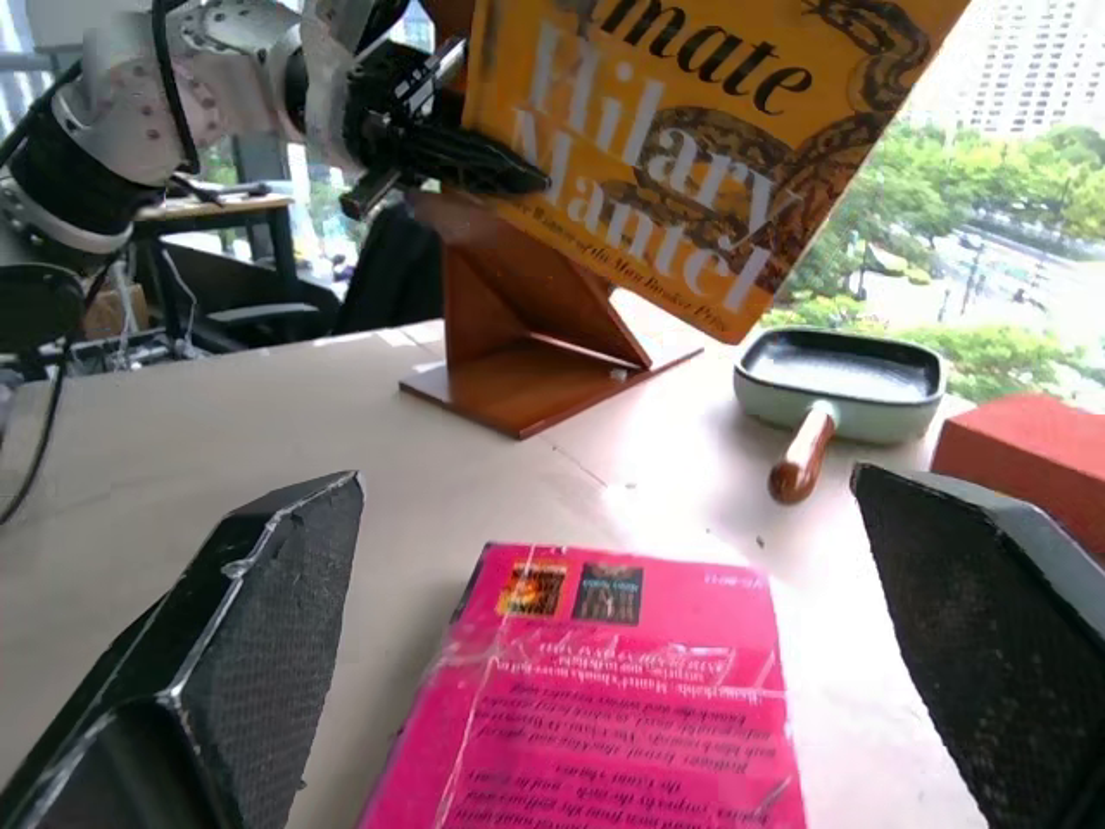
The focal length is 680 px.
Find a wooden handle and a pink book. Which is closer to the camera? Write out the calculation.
Wooden handle: pixel (791, 482), depth ~ 40.7 cm
Pink book: pixel (605, 691), depth ~ 27.5 cm
Comparison: 27.5 < 40.7
Closer to the camera: pink book
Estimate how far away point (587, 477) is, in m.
0.48
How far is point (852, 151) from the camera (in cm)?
23.8
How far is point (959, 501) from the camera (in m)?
0.08
